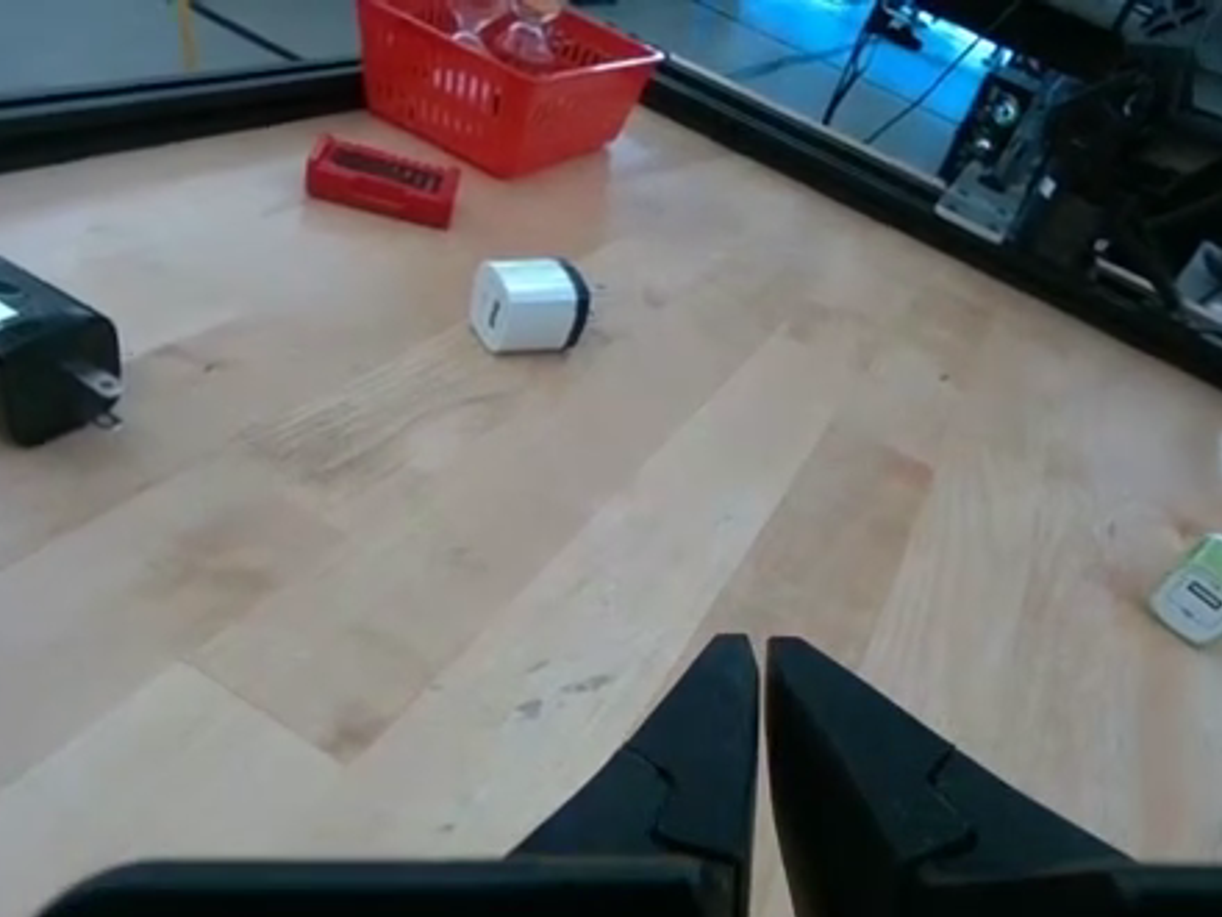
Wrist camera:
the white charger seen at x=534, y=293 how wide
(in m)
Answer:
about 0.044 meters
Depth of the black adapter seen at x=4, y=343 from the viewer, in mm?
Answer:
about 212 millimeters
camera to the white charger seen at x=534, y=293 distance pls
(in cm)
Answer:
about 32.3 centimeters
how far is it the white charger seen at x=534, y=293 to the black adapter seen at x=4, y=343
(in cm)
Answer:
about 16.0 centimeters
